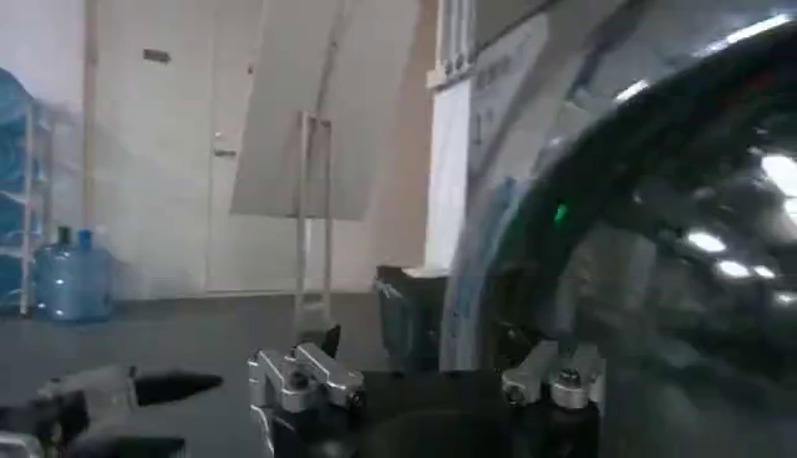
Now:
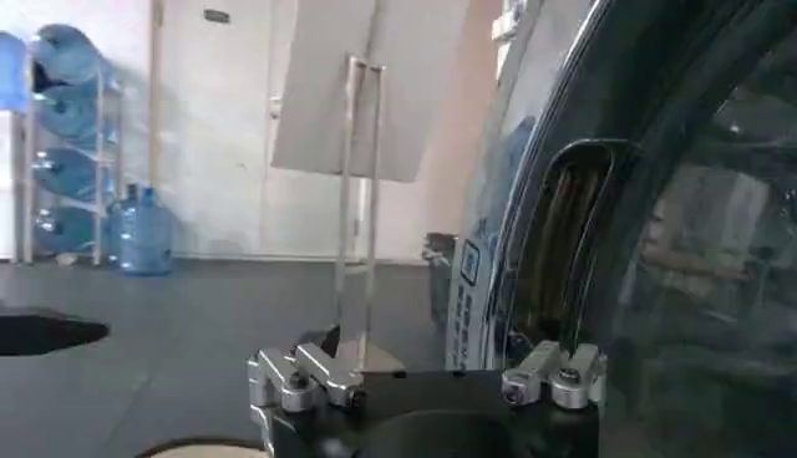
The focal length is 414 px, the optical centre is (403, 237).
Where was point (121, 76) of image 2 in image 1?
[51, 114]
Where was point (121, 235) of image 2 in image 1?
[54, 282]
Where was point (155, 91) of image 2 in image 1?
[89, 129]
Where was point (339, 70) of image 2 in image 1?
[293, 123]
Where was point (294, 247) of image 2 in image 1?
[241, 282]
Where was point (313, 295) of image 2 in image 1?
[266, 331]
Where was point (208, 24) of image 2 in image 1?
[147, 62]
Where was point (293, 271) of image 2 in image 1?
[241, 308]
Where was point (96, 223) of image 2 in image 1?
[23, 269]
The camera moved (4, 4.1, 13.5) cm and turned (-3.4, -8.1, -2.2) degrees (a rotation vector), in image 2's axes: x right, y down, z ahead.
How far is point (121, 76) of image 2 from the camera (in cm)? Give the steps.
Match in image 1: (51, 114)
Lens distortion: small
With the camera's turn undone = (51, 114) rotated by (3.4, 8.1, 2.2) degrees = (141, 89)
Disparity in x = 141 - 121 = 20 px
Pixels from centre = 141 - 403 = -262 px
Depth = (focal length * move right - pixels from centre * move ahead) / disparity = (414 * 4 - (-262) * 13.5) / 20 = (1656 - (-3537)) / 20 = 5193 / 20 = 259.6 cm
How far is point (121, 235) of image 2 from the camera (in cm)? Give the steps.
Match in image 1: (54, 282)
Lens distortion: small
With the camera's turn undone = (54, 282) rotated by (3.4, 8.1, 2.2) degrees = (144, 243)
Disparity in x = 144 - 121 = 23 px
Pixels from centre = 144 - 403 = -259 px
Depth = (focal length * move right - pixels from centre * move ahead) / disparity = (414 * 4 - (-259) * 13.5) / 23 = (1656 - (-3496.5)) / 23 = 5152.5 / 23 = 224.0 cm
